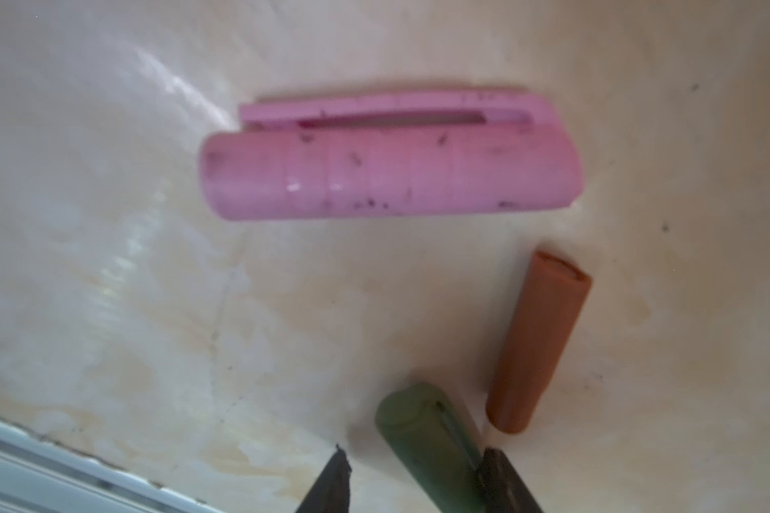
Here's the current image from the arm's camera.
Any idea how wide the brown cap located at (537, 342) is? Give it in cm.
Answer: About 1.2 cm, judging by the image.
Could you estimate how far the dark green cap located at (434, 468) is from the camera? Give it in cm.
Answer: It's about 8.4 cm away.
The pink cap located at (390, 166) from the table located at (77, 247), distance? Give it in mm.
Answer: Estimated: 68 mm.
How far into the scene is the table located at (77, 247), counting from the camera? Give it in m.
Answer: Looks like 0.070 m.
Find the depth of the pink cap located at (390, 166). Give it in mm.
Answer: The depth is 52 mm.
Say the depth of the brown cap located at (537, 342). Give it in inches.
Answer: Roughly 2.8 in.
